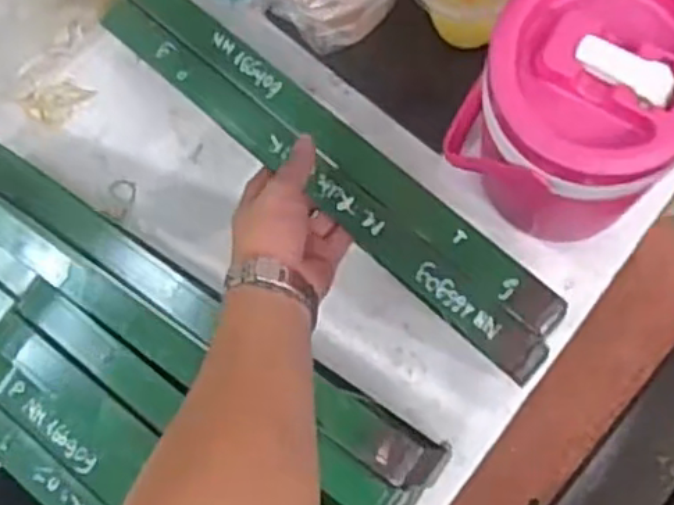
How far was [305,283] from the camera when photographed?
1.793 ft

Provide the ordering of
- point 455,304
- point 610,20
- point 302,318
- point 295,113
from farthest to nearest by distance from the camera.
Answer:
point 295,113 > point 455,304 > point 302,318 > point 610,20

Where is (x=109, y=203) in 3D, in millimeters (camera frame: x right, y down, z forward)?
(-202, -44, 755)

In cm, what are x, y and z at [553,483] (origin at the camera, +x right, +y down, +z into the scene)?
(33.7, 36.0, 127.1)

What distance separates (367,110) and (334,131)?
0.09 m

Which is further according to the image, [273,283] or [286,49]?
[286,49]

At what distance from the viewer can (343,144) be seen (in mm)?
652

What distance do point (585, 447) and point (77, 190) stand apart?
879 millimetres

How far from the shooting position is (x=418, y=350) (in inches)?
27.59

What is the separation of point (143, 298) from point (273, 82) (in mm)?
200

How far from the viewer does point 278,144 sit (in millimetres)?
671

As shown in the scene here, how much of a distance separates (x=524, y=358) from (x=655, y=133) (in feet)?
0.65

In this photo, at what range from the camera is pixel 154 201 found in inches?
29.74

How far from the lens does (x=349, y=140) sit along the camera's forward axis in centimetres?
65.2

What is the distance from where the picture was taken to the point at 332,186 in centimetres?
64.4

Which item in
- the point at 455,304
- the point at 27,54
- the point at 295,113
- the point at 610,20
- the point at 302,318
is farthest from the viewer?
the point at 27,54

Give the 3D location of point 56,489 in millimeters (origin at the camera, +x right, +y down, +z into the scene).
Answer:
(-212, 179, 645)

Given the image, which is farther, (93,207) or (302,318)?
(93,207)

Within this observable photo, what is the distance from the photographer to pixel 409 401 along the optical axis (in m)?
0.69

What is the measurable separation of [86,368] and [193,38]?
0.917 ft

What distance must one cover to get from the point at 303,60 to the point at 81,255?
261 millimetres

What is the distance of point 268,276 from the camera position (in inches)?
20.75

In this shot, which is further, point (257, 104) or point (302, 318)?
point (257, 104)
